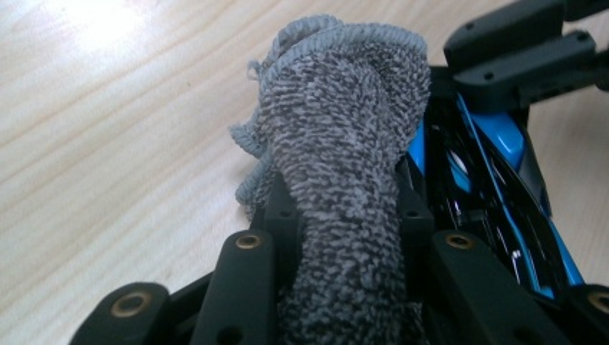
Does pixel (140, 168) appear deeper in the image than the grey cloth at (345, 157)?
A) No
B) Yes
B

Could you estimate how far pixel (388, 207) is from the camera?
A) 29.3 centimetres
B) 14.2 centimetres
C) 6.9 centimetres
C

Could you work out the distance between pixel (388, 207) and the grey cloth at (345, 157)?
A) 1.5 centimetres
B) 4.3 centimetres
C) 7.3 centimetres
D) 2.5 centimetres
A

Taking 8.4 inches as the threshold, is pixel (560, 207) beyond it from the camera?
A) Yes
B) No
B

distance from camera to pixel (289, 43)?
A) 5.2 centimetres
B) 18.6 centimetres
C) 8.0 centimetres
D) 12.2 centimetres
C

